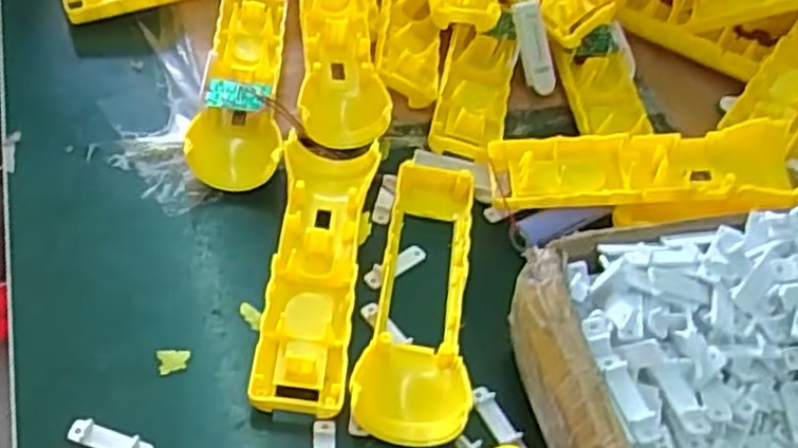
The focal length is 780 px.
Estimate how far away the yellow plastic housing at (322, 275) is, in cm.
39.6
